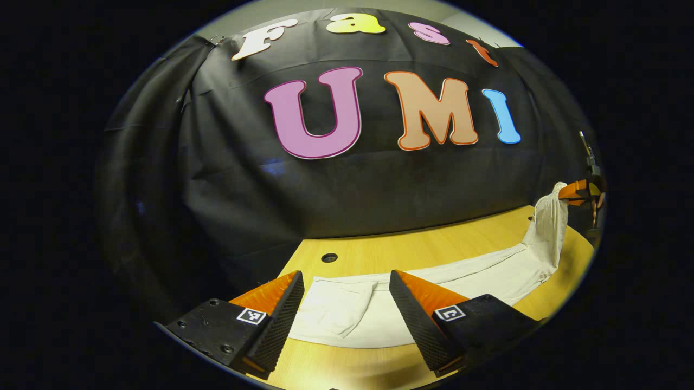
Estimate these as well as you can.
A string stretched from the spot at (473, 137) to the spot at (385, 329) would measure 67.6 cm.
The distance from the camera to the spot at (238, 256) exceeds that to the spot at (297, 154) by 8.4 cm.
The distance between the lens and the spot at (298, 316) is 27.9 cm.
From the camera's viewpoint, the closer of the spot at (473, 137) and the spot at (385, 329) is the spot at (385, 329).
